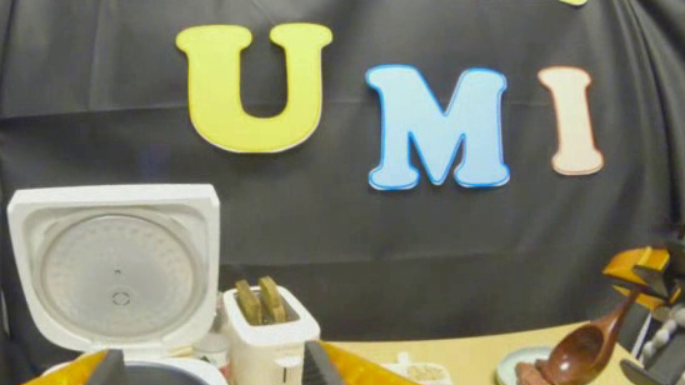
Operator: How far away does the spot at x=441, y=50 sit from the point where this was shot?
Robot: ~0.929 m.
Operator: How far does the camera sit from the spot at x=54, y=38?
Robot: ~0.772 m.
Operator: From the camera, how far is the spot at x=353, y=313?
Robot: ~0.971 m.
Operator: The spot at x=250, y=245 is how far from the spot at x=155, y=129?
Robot: ~0.388 m.
Operator: The spot at x=155, y=129: more than 0.35 m from the lens or not?
Robot: Yes.
Operator: Please identify which of the spot at x=484, y=354 and the spot at x=135, y=233 is nearest the camera.
Robot: The spot at x=135, y=233.
